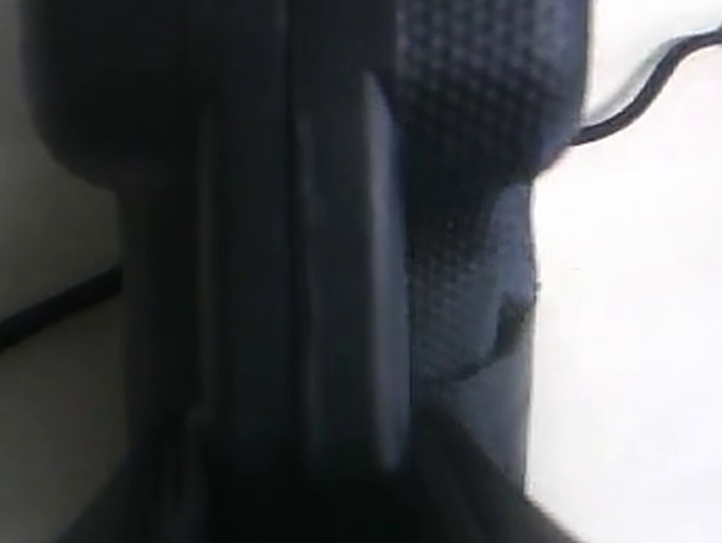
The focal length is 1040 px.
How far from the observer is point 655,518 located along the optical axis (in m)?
0.52

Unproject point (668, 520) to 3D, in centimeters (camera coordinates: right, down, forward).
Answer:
(15.1, 12.3, 53.0)

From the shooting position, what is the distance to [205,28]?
3.99 inches

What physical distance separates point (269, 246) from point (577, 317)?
36.7 centimetres

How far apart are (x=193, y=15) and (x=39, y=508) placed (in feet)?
0.47

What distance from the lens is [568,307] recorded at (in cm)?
44.9

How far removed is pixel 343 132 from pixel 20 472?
0.451 feet

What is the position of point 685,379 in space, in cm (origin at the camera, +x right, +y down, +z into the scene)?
(15.9, 5.3, 52.7)

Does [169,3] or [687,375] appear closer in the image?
[169,3]

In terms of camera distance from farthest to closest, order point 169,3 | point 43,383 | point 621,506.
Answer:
point 621,506, point 43,383, point 169,3

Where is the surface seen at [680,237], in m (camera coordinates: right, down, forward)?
(0.154, -0.016, 0.513)

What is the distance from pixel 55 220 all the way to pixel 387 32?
0.12 meters

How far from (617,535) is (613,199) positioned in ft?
0.52

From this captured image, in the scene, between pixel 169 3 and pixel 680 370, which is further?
pixel 680 370

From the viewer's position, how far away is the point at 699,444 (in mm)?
544

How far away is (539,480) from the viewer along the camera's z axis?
44.3cm

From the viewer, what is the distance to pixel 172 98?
0.10 metres

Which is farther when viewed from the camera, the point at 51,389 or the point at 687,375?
the point at 687,375

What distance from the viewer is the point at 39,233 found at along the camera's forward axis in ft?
0.68

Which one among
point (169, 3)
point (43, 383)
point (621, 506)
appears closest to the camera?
point (169, 3)

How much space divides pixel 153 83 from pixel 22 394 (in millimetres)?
124

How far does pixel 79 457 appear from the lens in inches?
8.65

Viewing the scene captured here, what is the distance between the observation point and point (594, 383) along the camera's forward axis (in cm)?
46.9
